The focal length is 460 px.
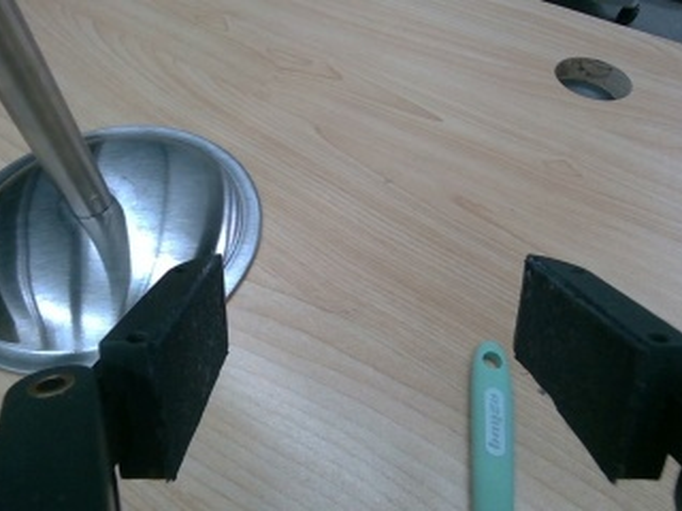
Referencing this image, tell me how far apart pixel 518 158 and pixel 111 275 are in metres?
0.219

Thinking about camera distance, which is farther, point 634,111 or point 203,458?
point 634,111

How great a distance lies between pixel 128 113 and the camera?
27.4 cm

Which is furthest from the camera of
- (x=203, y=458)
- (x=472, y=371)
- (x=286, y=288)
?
(x=286, y=288)

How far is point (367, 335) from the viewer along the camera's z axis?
0.634 feet

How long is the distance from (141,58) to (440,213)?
22.8 centimetres

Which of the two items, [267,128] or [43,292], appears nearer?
[43,292]

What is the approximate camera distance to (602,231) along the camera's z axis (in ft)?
0.760

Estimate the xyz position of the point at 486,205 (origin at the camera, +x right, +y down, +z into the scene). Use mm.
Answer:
(75, -26, 239)

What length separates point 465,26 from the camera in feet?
1.128

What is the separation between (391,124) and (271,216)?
0.320 feet

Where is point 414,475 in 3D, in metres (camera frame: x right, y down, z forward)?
(0.026, 0.077, 0.162)

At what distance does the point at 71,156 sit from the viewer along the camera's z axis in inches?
6.90

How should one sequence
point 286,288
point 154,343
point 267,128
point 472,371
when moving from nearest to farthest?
1. point 154,343
2. point 472,371
3. point 286,288
4. point 267,128

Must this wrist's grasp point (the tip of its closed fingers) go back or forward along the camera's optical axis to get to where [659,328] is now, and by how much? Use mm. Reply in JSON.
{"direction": "back", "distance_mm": 41}

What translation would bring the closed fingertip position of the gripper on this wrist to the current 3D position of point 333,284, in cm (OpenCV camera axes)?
(-1.0, 0.6, 9.5)

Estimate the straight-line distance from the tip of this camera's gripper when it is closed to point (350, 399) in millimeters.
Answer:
81

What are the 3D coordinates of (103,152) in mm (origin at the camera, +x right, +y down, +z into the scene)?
(-127, -55, 245)

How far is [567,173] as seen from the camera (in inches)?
10.06

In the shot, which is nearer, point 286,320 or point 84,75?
point 286,320

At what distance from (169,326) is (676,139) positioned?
31.5 cm

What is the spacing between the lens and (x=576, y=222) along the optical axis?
23.5 cm

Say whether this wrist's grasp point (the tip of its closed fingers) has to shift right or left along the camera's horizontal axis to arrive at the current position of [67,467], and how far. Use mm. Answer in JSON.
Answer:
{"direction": "left", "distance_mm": 37}

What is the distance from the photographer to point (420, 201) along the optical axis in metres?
0.239

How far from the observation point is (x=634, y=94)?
0.988 feet

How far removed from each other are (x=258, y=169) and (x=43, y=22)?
0.225 metres

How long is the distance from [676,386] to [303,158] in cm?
21.2
